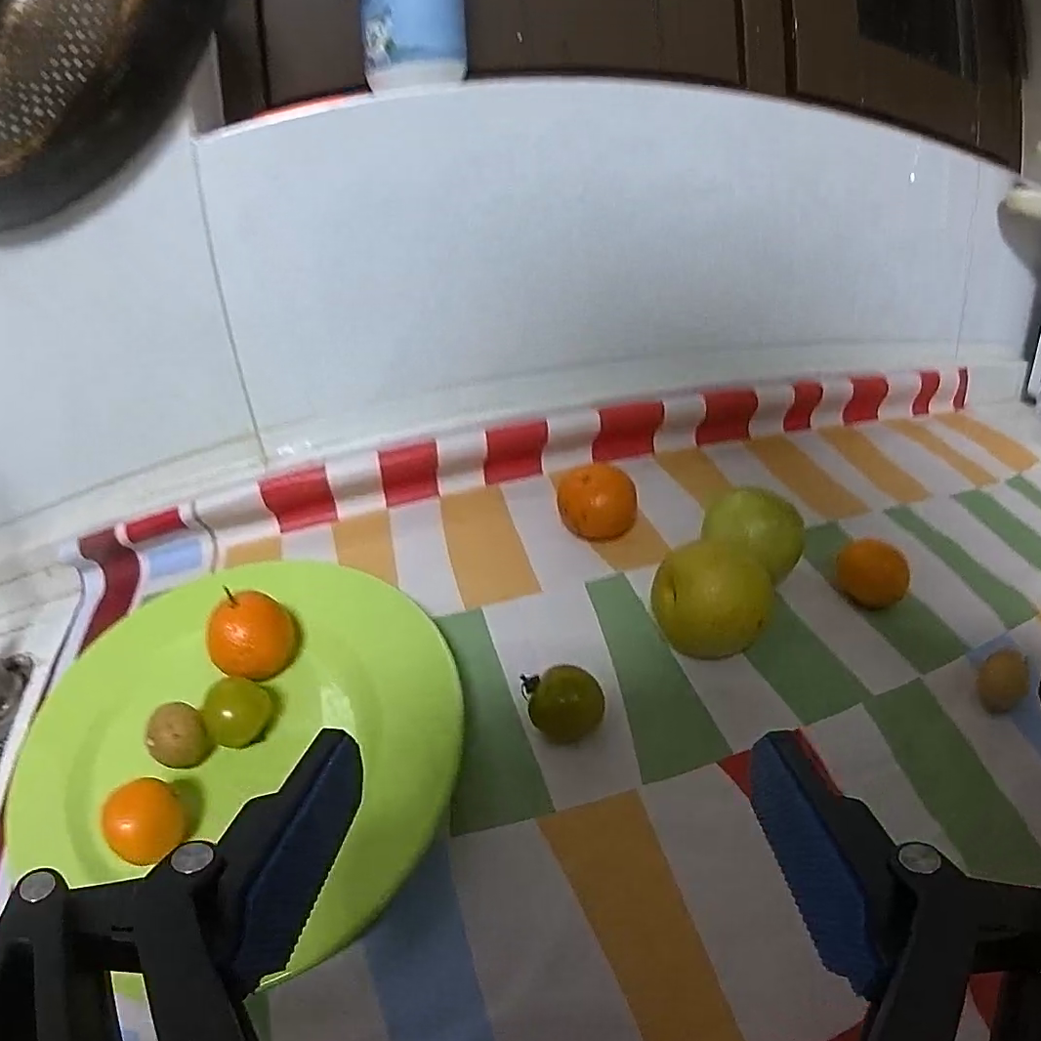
Is the dark green tomato at pixel (x=564, y=702) narrow enough for a 0.039 metres grip? (yes/no)
Yes.
To get to the dark green tomato at pixel (x=564, y=702), what vertical direction in the photo does the striped cloth at pixel (x=631, y=893) need to move in?
Up.
